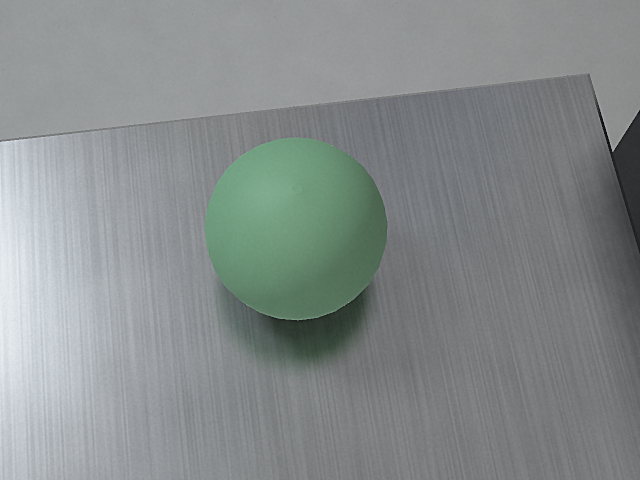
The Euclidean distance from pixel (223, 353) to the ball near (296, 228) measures 6.3 cm.
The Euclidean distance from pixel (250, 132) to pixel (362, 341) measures 8.7 cm.
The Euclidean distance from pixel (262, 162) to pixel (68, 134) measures 9.6 cm.
